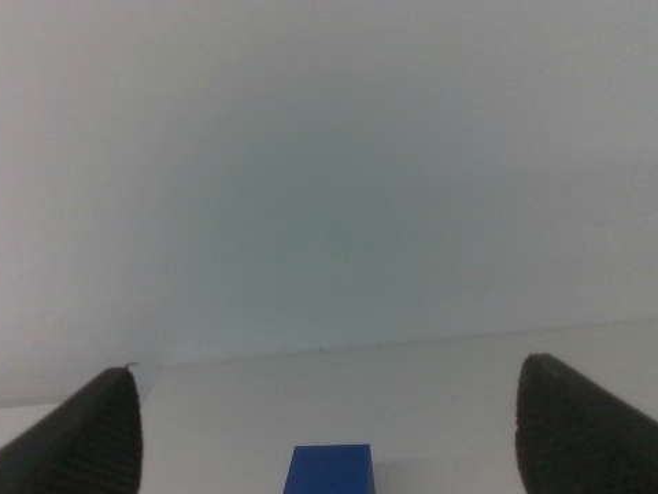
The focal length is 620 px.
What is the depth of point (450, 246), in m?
0.620
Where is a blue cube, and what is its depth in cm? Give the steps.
Position in the image: (331, 471)
Opposite edges: (288, 469), (372, 469)
Apparent size = 372 - 288 = 84 px
Physical size ~ 5.2 cm
Depth = focal length * physical size / apparent size = 620 * 5.2 / 84 = 38.4 cm
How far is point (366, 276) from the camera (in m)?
0.632
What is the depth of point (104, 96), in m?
0.583
